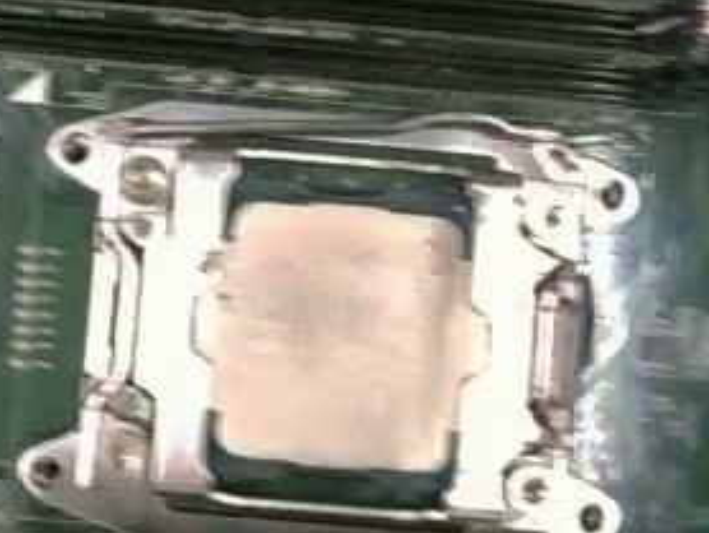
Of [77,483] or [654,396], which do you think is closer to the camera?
[77,483]

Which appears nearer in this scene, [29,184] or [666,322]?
[29,184]

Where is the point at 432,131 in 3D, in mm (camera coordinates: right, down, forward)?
(13, -24, 181)

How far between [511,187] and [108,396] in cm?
7.8

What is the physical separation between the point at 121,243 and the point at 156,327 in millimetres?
16

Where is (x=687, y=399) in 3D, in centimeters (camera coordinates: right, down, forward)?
(5.8, 2.3, 19.2)

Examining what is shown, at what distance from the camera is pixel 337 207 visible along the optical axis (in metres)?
0.174

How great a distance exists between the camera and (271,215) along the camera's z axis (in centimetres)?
17.2

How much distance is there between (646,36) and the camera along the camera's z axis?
7.36 inches

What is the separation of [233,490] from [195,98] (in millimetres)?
68

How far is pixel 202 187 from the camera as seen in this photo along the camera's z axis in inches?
6.74

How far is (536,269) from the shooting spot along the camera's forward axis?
182 mm

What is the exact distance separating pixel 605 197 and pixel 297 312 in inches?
2.39

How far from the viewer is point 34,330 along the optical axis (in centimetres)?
17.1

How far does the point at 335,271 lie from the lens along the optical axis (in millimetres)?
173

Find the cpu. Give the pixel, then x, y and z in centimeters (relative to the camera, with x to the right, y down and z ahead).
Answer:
(327, 332), at (-0.5, 1.1, 17.3)

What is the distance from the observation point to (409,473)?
0.177 meters
